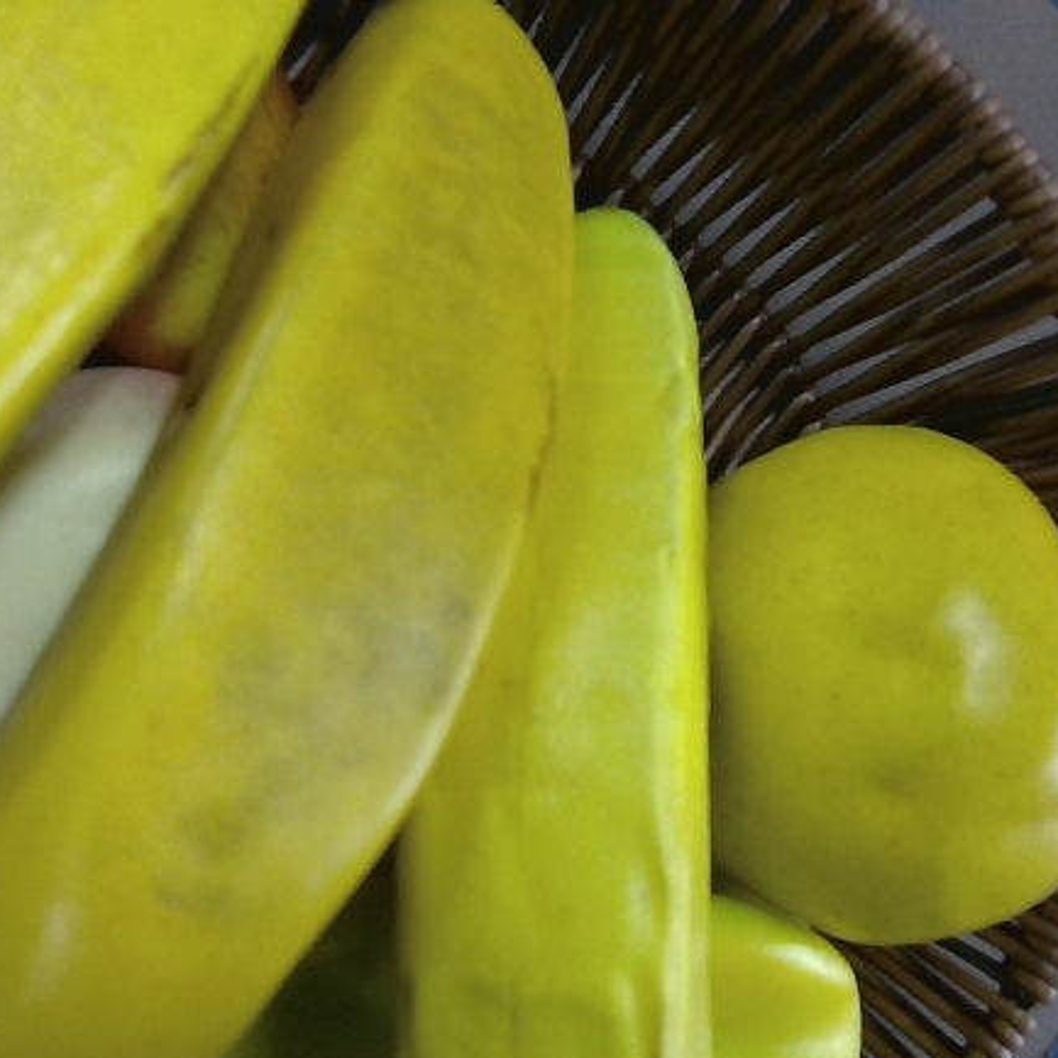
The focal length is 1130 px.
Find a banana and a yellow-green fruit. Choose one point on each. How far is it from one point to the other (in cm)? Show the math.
Banana: at (555, 849), depth ≈ 11.5 cm
Yellow-green fruit: at (919, 744), depth ≈ 14.1 cm
Gap in the image plane ≈ 4.8 cm
Depth gap = 14.1 - 11.5 = 2.6 cm
Distance = √(gap in the image plane² + depth gap²) = √(4.8² + 2.6²) = 5.5 cm
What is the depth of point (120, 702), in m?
0.10
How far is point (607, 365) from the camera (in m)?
0.13
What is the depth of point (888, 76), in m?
0.17
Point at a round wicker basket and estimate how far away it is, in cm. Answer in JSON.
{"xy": [885, 257], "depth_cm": 19.2}
